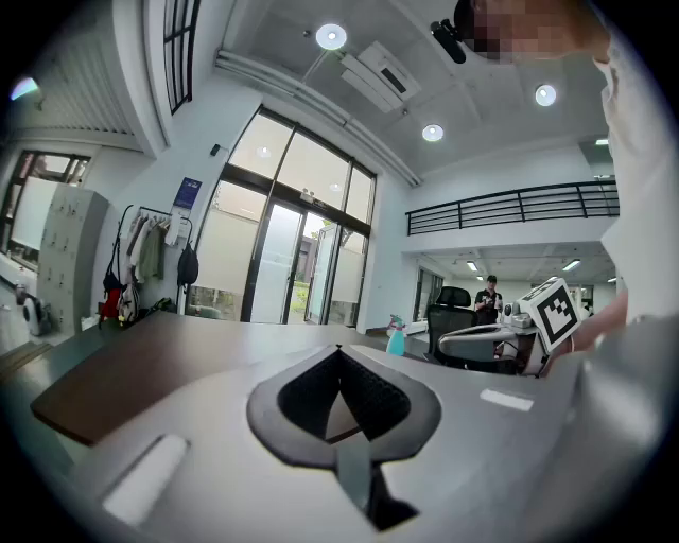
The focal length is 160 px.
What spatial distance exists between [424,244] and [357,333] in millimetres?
3857

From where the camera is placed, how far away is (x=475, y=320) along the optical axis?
113.7 cm

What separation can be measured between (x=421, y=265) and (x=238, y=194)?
5.553 m

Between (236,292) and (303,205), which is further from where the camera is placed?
(303,205)

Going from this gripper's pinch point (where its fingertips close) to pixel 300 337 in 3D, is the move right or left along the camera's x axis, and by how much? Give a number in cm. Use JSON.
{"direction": "left", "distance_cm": 20.5}

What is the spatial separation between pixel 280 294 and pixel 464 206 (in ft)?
15.389

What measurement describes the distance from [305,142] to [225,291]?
339.7cm

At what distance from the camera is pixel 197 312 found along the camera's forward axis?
6.540 feet

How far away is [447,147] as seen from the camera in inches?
128.98

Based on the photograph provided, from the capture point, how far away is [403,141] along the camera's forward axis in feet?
12.075

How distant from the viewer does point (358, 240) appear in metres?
3.909

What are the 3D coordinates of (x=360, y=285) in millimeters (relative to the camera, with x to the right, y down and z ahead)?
(492, 429, 3900)

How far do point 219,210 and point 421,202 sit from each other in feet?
16.536

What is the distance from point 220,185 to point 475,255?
6243 mm

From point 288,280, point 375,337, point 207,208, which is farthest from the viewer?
point 375,337

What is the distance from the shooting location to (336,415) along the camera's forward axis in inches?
11.31

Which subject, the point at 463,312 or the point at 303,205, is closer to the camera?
the point at 463,312

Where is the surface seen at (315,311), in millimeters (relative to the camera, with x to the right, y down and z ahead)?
(-542, 954, 3476)

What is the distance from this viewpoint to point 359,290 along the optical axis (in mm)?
3887

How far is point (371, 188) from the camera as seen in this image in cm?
420.7

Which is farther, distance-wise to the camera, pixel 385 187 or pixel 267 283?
pixel 385 187

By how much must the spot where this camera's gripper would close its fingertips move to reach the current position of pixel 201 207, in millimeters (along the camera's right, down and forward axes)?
(-1931, -900, 1629)

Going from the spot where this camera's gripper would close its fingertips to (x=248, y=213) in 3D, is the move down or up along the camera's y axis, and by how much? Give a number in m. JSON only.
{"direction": "up", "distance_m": 0.978}

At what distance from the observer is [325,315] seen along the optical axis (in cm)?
322.7

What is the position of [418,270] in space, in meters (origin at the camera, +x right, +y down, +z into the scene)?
(2.656, 0.089, 5.136)

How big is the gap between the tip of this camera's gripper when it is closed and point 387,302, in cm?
429.8

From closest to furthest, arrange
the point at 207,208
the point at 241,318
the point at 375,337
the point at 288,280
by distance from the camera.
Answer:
the point at 207,208, the point at 241,318, the point at 288,280, the point at 375,337
